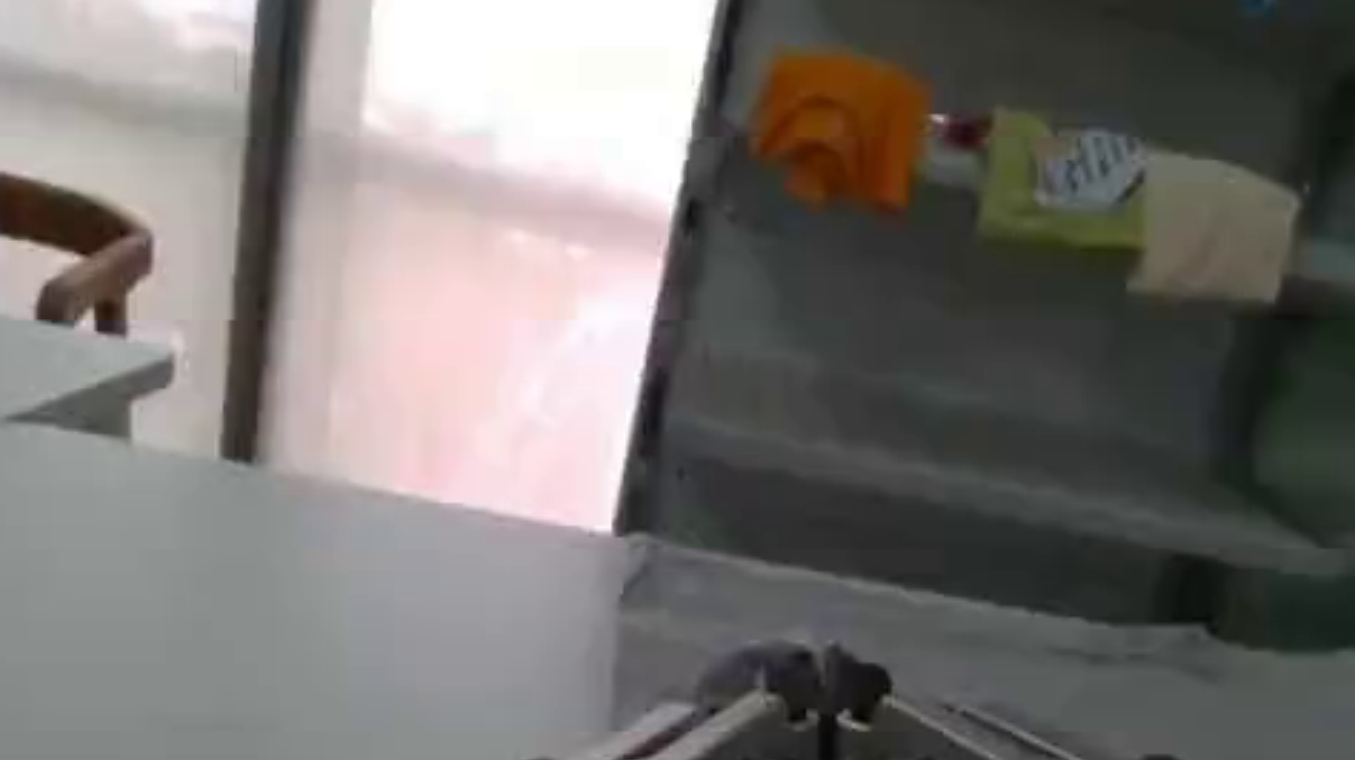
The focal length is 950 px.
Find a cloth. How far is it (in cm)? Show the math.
Pixel: (839, 115)
Endpoints: (756, 114), (922, 147)
Span in pixels = √((922 − 756)² + (147 − 114)²) = 169 px
Real span ≈ 18.4 cm
Distance from the camera = focal length × real span ÷ span in pixels = 950 × 18.4 ÷ 169 = 103.4 cm
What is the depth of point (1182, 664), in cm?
57.5
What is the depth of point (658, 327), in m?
1.412
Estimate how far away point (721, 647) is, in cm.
46.2
